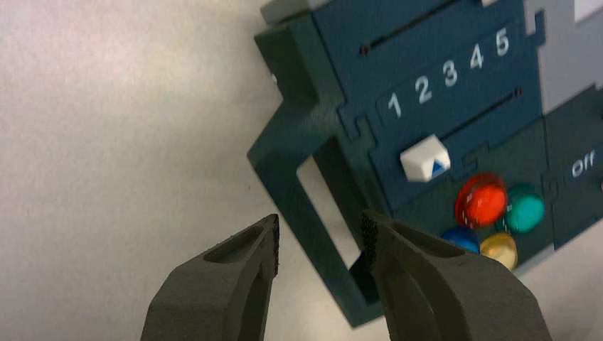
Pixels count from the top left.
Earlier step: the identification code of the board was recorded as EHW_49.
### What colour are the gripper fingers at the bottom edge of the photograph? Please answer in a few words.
Black

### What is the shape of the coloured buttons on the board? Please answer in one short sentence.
The coloured buttons are round.

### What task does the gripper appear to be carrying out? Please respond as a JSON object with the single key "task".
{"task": "operating the controls on a task board"}

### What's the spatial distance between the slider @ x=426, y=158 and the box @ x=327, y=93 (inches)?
~2.1 inches

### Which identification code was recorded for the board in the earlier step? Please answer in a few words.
EHW_49

